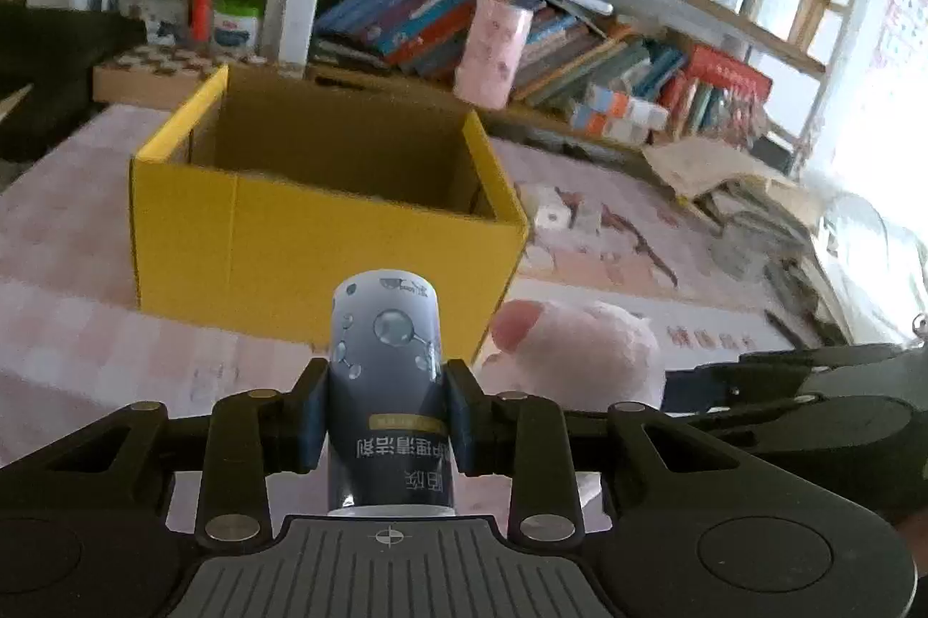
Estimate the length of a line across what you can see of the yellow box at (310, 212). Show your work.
Real span ≈ 23.8 cm
Opposite edges: (130, 177), (521, 254)
Apparent span = √((521 - 130)² + (254 - 177)²) = 399 px
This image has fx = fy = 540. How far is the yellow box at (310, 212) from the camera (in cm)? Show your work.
Depth = focal length × real span / apparent span = 540 × 23.8 / 399 = 32.2 cm
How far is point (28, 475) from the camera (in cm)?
6.2
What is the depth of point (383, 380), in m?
0.124
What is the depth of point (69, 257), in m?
0.365
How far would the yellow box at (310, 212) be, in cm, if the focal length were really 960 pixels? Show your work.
Depth = focal length × real span / apparent span = 960 × 23.8 / 399 = 57.3 cm
